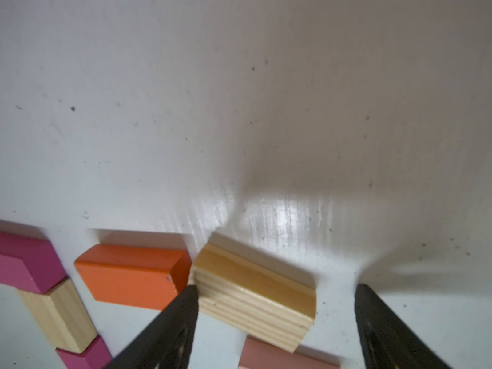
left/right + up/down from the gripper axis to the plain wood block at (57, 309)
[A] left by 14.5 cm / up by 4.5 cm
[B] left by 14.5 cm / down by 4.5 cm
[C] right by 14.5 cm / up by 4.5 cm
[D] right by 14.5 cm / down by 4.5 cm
B
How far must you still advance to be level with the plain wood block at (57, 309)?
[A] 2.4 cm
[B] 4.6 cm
A
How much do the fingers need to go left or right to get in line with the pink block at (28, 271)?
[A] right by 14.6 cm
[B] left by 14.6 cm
B
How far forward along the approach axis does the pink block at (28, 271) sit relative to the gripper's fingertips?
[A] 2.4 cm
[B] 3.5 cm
A
